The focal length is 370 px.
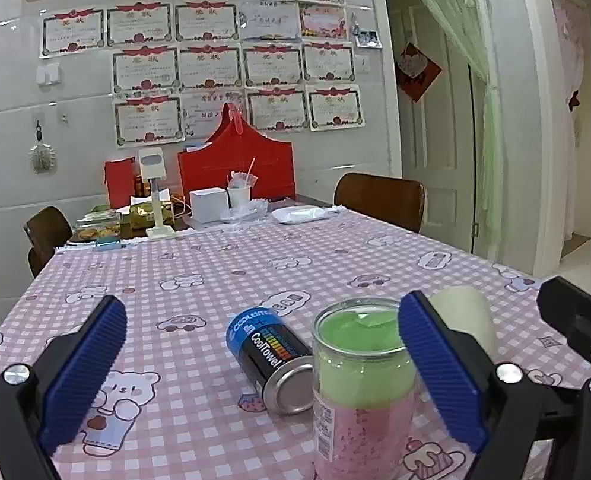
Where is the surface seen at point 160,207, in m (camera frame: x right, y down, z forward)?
(-0.351, -0.080, 0.909)

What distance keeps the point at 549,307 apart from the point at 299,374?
8.34 inches

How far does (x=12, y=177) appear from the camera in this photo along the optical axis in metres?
1.099

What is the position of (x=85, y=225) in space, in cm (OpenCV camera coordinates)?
(-58.0, -2.9, 89.7)

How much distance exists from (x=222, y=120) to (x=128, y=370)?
1182mm

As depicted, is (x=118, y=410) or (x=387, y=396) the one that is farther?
(x=118, y=410)

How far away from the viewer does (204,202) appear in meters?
1.040

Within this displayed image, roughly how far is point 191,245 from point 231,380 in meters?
0.509

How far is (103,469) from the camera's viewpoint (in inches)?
8.85

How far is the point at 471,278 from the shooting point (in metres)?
0.543

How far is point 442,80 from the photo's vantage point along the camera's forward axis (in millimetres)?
2123

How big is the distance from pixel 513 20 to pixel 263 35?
158.7cm

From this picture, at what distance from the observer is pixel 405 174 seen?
254.8 centimetres

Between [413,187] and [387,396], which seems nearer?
[387,396]

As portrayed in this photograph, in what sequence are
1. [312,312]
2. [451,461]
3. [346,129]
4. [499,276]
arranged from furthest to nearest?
[346,129] → [499,276] → [312,312] → [451,461]

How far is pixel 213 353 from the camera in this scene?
407 millimetres

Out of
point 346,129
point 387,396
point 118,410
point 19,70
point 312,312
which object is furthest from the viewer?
point 346,129

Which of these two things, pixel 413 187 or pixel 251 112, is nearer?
pixel 413 187

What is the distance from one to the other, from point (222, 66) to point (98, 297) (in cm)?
111.2

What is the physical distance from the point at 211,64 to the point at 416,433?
55.54 inches

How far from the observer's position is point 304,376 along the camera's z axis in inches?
11.41

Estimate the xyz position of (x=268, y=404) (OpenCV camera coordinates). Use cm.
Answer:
(-2.0, 14.1, 28.9)

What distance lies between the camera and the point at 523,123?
1851 mm
